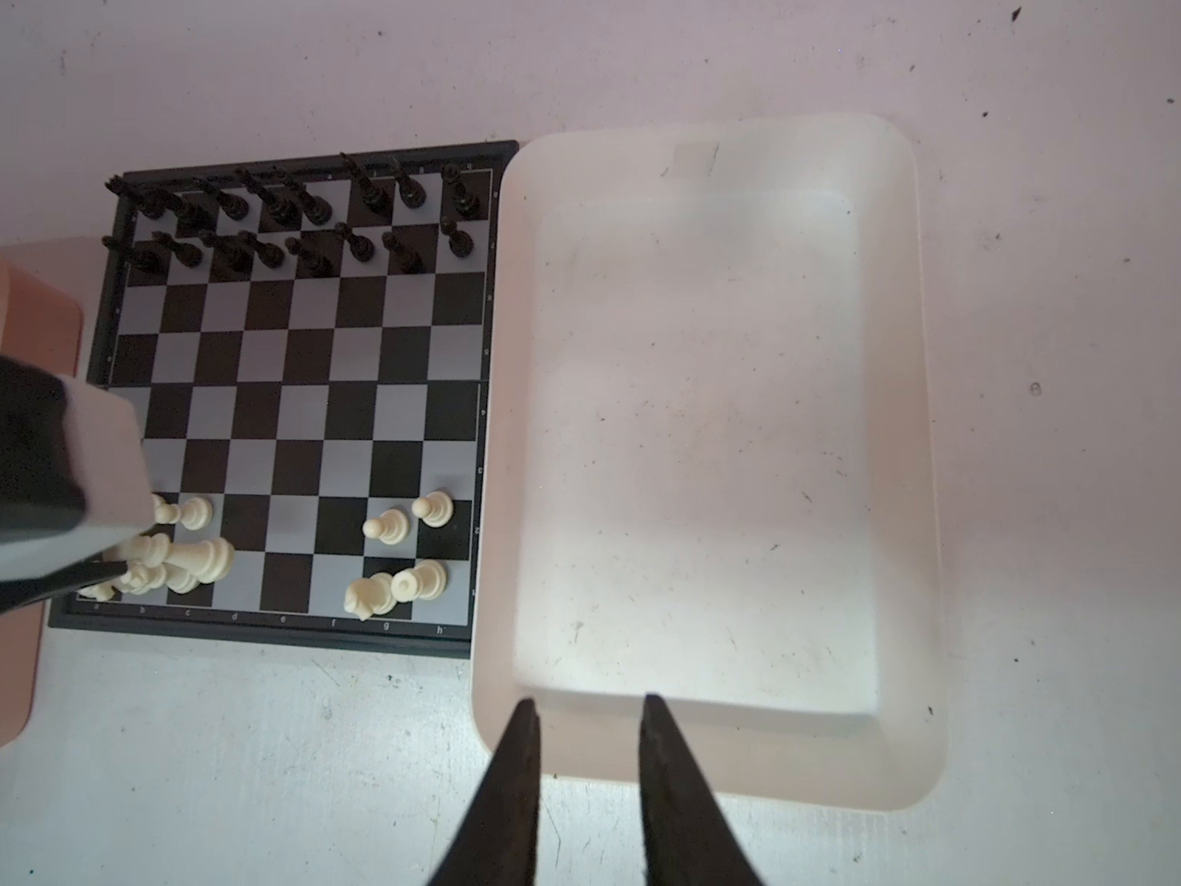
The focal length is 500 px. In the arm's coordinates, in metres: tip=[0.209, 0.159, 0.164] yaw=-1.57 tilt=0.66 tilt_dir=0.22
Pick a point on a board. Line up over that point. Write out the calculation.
Board: pixel (302, 385)
Where the gripper would land: (630, 608)
Offset right in the image ~ -0.170 m
Offset up in the image ~ 0.107 m
Image right, in the arm's axes = (cos(yaw), sin(yaw)) = (cos(-1.57), sin(-1.57)) = (0.001, -1.000)
Image up, in the arm's axes = (-sin(yaw), cos(yaw)) = (1.000, 0.001)
Move = offset right * image right + offset up * image up = -0.170 * (0.001, -1.000) + 0.107 * (1.000, 0.001) = (0.107, 0.170) m
Goal = tip + move = (0.209, 0.159) + (0.107, 0.170) = (0.316, 0.329) m
Distance to move = sqrt(0.107**2 + 0.170**2) = 0.201 m
Already lined up (within 0.02 m)? 0.201 >= 0.02, so no
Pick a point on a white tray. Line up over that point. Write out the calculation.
White tray: pixel (710, 561)
Where the gripper would land: (630, 608)
Offset right in the image ~ 0.039 m
Offset up in the image ~ 0.021 m
Image right, in the arm's axes = (cos(yaw), sin(yaw)) = (cos(-1.57), sin(-1.57)) = (0.001, -1.000)
Image up, in the arm's axes = (-sin(yaw), cos(yaw)) = (1.000, 0.001)
Move = offset right * image right + offset up * image up = 0.039 * (0.001, -1.000) + 0.021 * (1.000, 0.001) = (0.021, -0.039) m
Goal = tip + move = (0.209, 0.159) + (0.021, -0.039) = (0.230, 0.120) m
Distance to move = sqrt(0.021**2 + (-0.039)**2) = 0.044 m
Already lined up (within 0.02 m)? 0.044 >= 0.02, so no
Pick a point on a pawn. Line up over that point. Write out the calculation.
Pawn: pixel (435, 506)
Where the gripper would land: (630, 608)
Offset right in the image ~ -0.090 m
Offset up in the image ~ 0.046 m
Image right, in the arm's axes = (cos(yaw), sin(yaw)) = (cos(-1.57), sin(-1.57)) = (0.001, -1.000)
Image up, in the arm's axes = (-sin(yaw), cos(yaw)) = (1.000, 0.001)
Move = offset right * image right + offset up * image up = -0.090 * (0.001, -1.000) + 0.046 * (1.000, 0.001) = (0.046, 0.090) m
Goal = tip + move = (0.209, 0.159) + (0.046, 0.090) = (0.255, 0.249) m
Distance to move = sqrt(0.046**2 + 0.090**2) = 0.101 m
Already lined up (within 0.02 m)? 0.101 >= 0.02, so no
